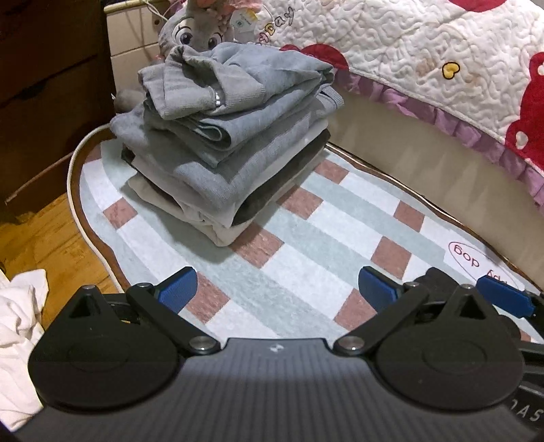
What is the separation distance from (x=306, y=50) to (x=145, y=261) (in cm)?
62.6

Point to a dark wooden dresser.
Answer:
(44, 85)

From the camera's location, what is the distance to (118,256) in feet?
1.303

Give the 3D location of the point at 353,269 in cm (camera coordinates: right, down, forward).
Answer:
(14.7, 10.5, 44.6)

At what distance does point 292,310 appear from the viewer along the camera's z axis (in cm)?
38.2

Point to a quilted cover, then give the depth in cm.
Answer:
(424, 51), 38.3 cm

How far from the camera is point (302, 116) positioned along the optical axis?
0.424 m

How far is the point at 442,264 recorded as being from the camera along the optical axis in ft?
1.548

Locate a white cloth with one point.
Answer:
(17,322)

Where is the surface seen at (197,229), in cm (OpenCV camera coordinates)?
(-14.1, 3.1, 45.7)

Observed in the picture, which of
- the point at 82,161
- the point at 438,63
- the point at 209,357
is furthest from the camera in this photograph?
the point at 82,161

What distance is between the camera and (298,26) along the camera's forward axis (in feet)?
1.796

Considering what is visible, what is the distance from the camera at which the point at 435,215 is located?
55.5 cm

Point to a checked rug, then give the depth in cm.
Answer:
(306, 245), 47.3 cm

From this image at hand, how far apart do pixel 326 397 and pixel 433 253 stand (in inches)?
22.50

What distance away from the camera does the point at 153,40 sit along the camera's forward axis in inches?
25.80

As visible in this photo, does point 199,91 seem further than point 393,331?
Yes

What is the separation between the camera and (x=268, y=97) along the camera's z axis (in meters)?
0.327

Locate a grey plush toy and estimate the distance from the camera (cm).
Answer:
(193,30), 55.2 cm

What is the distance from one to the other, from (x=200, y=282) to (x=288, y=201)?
253 mm

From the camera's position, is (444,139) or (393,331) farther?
(444,139)

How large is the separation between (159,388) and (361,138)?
66.0 cm
